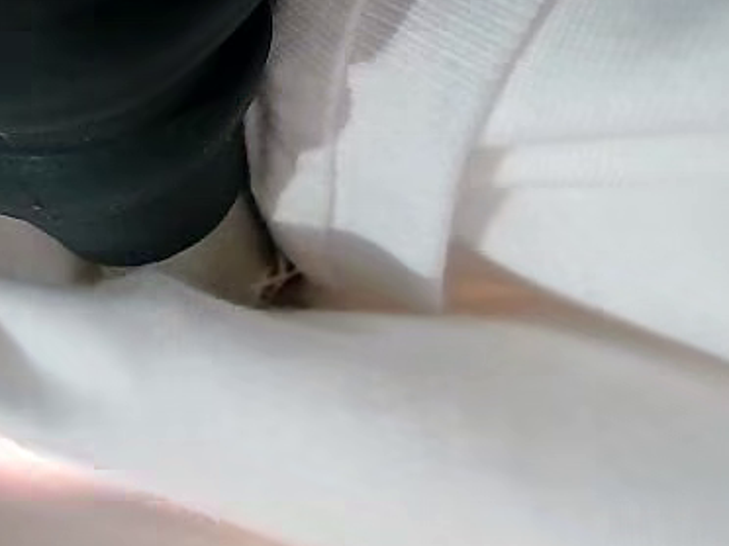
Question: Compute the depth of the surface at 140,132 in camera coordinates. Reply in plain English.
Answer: Roughly 5.9 cm from the viewpoint.

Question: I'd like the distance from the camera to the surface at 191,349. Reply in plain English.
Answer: Roughly 7.5 cm.

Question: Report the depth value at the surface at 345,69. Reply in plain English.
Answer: 6.4 cm or so.

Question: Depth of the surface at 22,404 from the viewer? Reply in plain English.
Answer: 7.9 cm or so.

